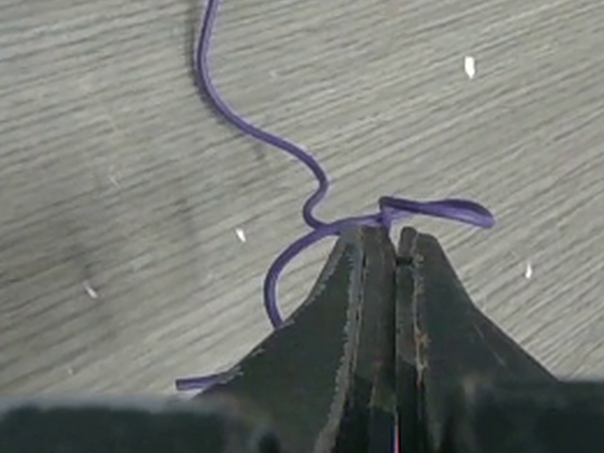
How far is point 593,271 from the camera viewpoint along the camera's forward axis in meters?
0.271

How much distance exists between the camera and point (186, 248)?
0.194 meters

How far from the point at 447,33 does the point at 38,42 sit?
0.105 meters

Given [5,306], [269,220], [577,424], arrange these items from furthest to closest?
[269,220], [5,306], [577,424]

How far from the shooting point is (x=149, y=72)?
0.186 metres

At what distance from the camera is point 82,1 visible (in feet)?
0.581

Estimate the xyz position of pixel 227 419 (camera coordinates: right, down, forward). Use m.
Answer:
(-0.003, 0.007, 0.035)

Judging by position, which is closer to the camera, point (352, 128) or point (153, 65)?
point (153, 65)

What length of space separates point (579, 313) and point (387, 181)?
86 mm

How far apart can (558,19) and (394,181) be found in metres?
0.077

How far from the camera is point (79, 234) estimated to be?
18.1 centimetres

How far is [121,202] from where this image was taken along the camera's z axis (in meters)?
0.185

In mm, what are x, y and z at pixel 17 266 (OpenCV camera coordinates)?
(-52, 7, 175)

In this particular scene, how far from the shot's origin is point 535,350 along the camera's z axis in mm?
259

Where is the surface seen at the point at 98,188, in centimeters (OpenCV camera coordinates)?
(-3.9, -0.8, 18.2)

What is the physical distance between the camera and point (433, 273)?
0.382ft

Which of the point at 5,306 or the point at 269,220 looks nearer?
the point at 5,306

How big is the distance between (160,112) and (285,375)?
112 mm

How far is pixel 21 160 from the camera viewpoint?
17.4 centimetres

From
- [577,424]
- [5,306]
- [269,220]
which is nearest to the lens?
[577,424]

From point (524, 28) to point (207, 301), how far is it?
0.389 feet

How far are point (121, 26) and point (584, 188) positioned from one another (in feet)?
0.492
